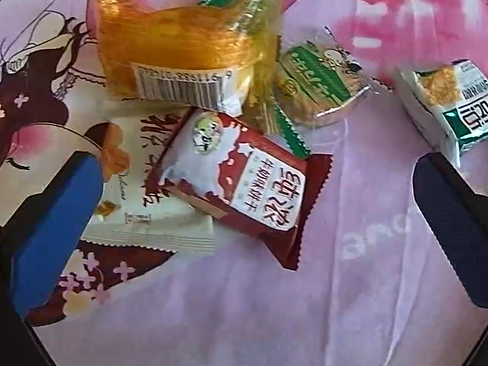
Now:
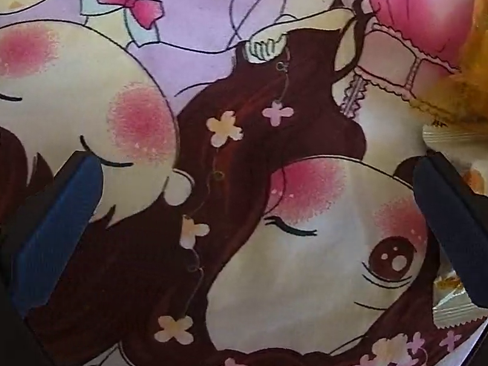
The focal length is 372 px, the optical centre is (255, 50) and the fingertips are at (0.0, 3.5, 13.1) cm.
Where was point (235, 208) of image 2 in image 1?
out of view
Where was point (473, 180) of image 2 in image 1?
[112, 131]
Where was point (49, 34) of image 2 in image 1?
out of view
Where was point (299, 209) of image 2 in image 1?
[23, 153]
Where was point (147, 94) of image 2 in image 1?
out of view
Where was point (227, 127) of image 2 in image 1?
out of view
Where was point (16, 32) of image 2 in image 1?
out of view
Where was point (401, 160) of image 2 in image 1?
[91, 125]
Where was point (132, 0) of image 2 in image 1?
out of view
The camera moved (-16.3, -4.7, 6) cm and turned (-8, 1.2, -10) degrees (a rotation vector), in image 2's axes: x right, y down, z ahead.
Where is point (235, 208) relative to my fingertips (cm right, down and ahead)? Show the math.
Match in image 1: out of view, so can't triangulate
Estimated depth ≈ 12.1 cm
Right of the camera ≈ -0.7 cm
Down from the camera ≈ 5.5 cm
From the fingertips = (right, down, depth) - fingertips = (-0.7, 5.5, 12.1) - (0.0, 3.5, 13.1) = (-0.7, 2.0, -1.0) cm
If I closed now, would that point be between the fingertips? maybe
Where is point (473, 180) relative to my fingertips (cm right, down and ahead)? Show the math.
Match in image 1: (112, 131)
Lens distortion: too large to triangulate
Estimated depth ≈ 11.7 cm
Right of the camera ≈ 8.2 cm
Down from the camera ≈ 4.9 cm
From the fingertips = (right, down, depth) - fingertips = (8.2, 4.9, 11.7) - (0.0, 3.5, 13.1) = (8.2, 1.4, -1.4) cm
If I closed now, would that point be between the fingertips? no
